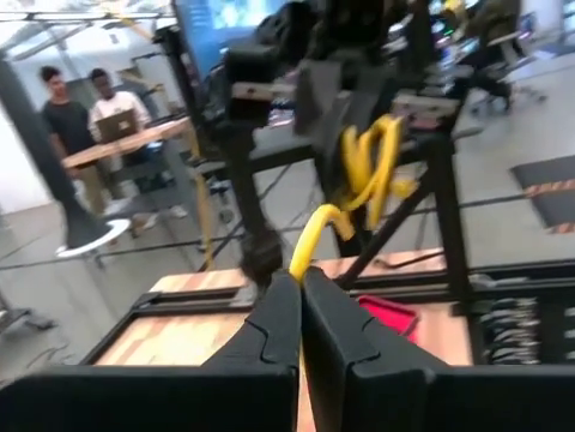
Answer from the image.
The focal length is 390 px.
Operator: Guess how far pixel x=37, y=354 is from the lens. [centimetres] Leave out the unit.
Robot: 230.6
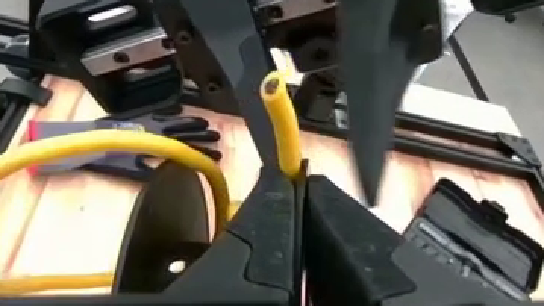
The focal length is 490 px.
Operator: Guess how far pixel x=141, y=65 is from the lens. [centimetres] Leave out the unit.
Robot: 19.9
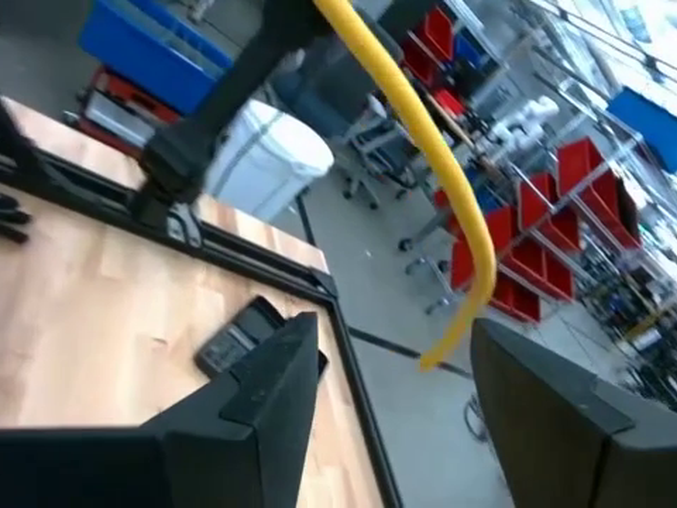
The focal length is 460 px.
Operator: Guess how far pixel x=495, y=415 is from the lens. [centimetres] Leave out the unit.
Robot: 8.9
